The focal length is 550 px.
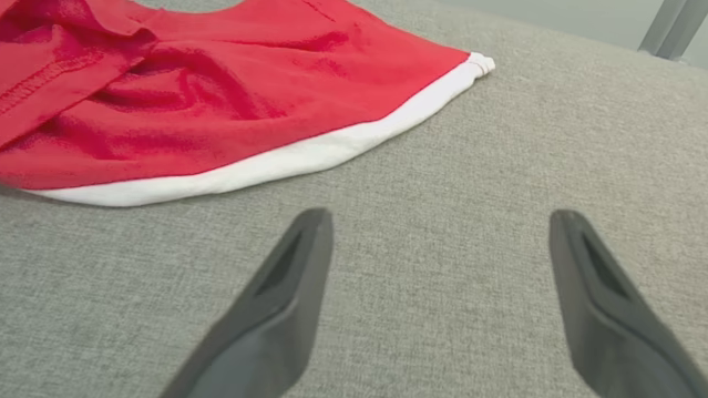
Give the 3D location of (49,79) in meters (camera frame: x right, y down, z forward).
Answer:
(-0.123, -0.049, 0.234)

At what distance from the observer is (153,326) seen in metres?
0.191

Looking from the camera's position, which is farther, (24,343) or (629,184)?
(629,184)

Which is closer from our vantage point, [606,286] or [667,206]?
[606,286]

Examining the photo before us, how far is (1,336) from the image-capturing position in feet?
0.606

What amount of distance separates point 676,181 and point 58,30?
0.313m

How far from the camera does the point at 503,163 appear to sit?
268mm

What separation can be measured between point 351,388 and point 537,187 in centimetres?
13.7

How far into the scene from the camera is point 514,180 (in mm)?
260

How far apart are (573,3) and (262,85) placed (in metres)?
0.600

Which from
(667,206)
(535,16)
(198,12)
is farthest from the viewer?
(535,16)

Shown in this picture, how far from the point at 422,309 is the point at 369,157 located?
8.4 cm

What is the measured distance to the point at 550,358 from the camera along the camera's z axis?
19.6 centimetres

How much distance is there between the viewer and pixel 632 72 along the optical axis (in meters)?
0.381

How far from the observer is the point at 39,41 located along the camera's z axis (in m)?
0.245

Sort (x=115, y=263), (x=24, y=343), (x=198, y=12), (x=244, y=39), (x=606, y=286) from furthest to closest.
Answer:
(x=198, y=12) > (x=244, y=39) > (x=115, y=263) > (x=24, y=343) > (x=606, y=286)

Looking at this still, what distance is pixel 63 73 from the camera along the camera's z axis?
0.781 feet

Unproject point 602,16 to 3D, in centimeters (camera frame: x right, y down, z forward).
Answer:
(34.3, -25.4, 70.4)

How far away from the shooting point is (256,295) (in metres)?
0.085

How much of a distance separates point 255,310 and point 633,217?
0.228 metres

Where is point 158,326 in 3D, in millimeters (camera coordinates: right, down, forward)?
(-65, 43, 191)

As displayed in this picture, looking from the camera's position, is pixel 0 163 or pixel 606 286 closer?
pixel 606 286

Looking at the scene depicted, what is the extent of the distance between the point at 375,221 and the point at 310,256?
140 mm
